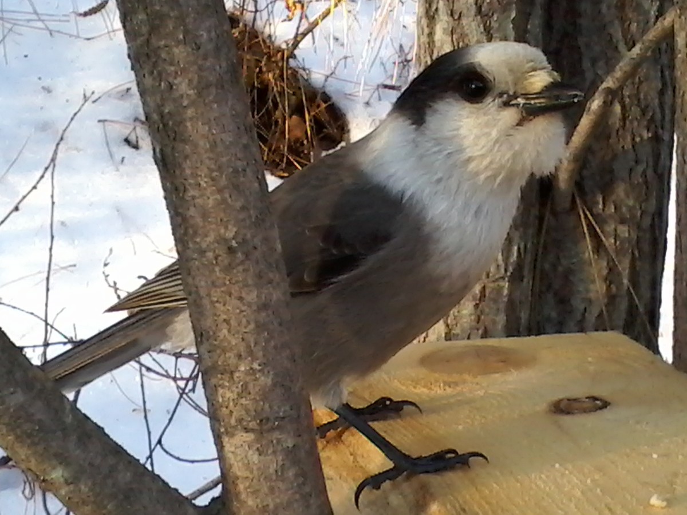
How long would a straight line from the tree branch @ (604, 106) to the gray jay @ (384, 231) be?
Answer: approx 13.5cm
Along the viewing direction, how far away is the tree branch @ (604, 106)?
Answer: I'd estimate 76.3cm.
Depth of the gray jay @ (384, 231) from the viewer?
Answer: 70.4cm, roughly.
